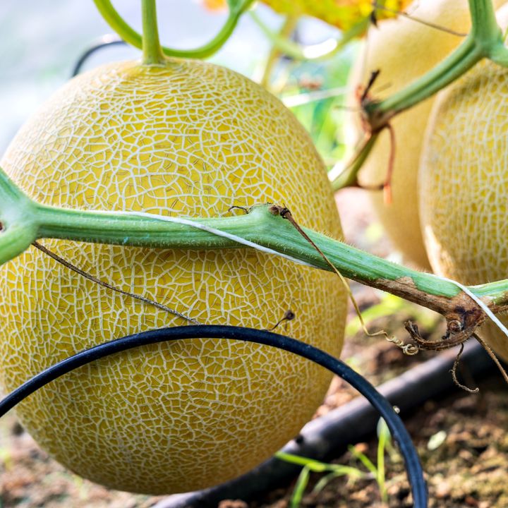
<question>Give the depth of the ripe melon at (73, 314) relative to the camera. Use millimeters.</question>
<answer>323 mm.</answer>
